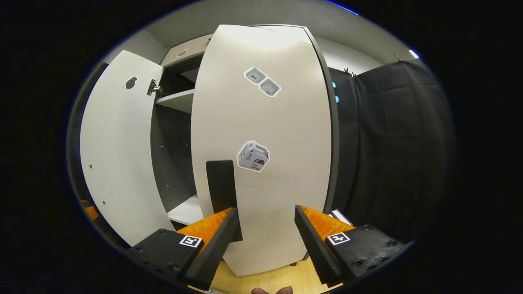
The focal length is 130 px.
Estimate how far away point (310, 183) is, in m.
0.258
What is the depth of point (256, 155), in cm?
24.9
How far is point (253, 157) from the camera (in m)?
0.249
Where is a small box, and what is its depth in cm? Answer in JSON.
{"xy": [253, 157], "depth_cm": 24.9}
